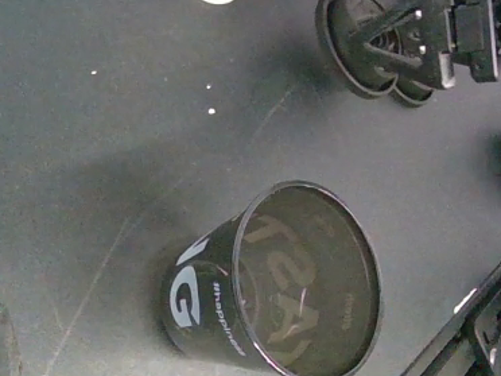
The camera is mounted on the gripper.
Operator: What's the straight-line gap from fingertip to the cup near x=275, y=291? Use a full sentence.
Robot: Right now, the cup near x=275, y=291 is 21.0 cm from the gripper tips.
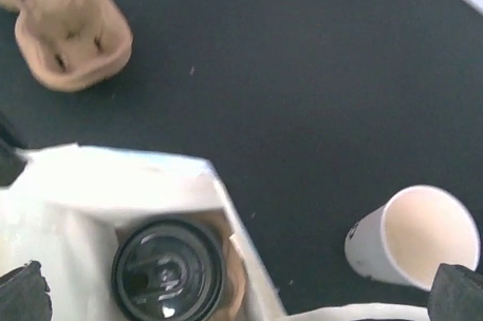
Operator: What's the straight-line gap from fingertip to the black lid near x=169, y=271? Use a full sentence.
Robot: Right now, the black lid near x=169, y=271 is 23.6 cm from the gripper tips.
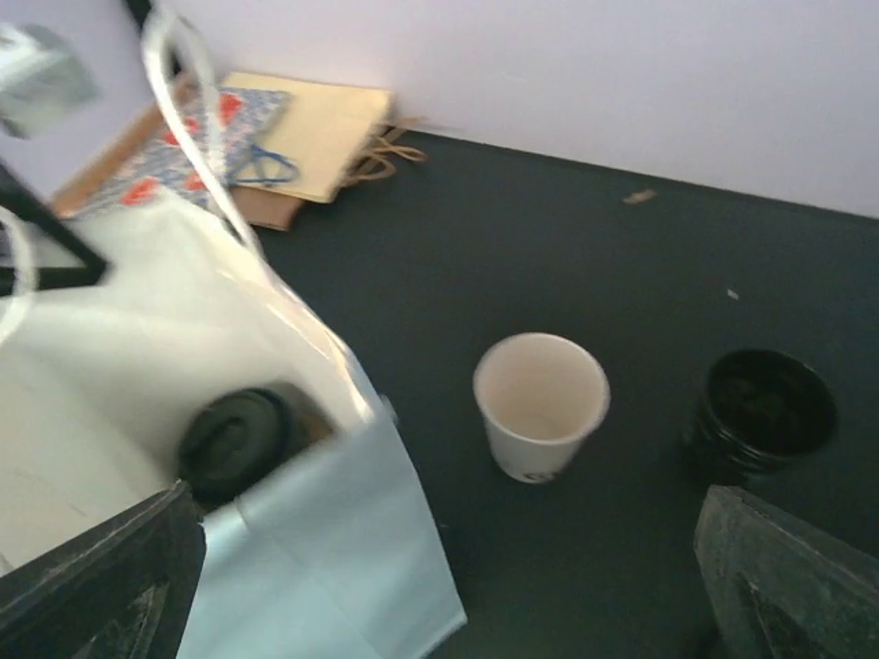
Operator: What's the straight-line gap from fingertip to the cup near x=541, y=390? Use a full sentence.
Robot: Right now, the cup near x=541, y=390 is 33.8 cm from the gripper tips.
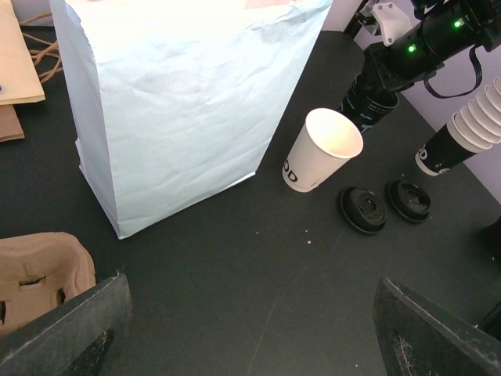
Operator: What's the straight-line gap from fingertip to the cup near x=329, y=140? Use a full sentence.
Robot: Right now, the cup near x=329, y=140 is 39.8 cm from the gripper tips.
